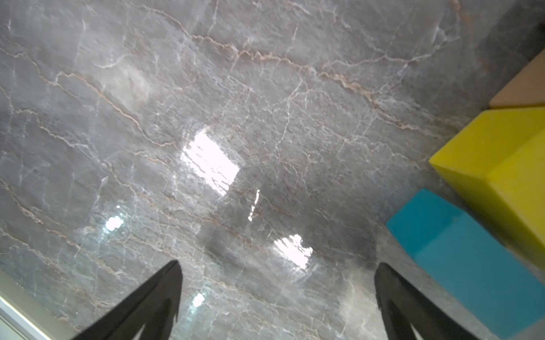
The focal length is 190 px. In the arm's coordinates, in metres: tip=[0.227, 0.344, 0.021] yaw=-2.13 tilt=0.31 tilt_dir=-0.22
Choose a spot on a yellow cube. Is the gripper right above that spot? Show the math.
Yellow cube: pixel (491, 162)
Spot straight below the gripper: (279, 257)
Gap right in the picture ≈ 0.072 m
Gap up in the picture ≈ 0.056 m
Picture right, in the arm's axes = (cos(yaw), sin(yaw)) = (cos(-2.13), sin(-2.13)) = (-0.531, -0.848)
Picture up, in the arm's axes = (-sin(yaw), cos(yaw)) = (0.848, -0.531)
Move = gap right · picture right + gap up · picture up = 0.072 · (-0.531, -0.848) + 0.056 · (0.848, -0.531) = (0.009, -0.091) m
Target = tip + move = (0.227, 0.344) + (0.009, -0.091) = (0.236, 0.253) m
Distance to move = √(0.009² + (-0.091)²) = 0.091 m
Lined up (within 0.02 m)? 0.091 ≥ 0.02, so no
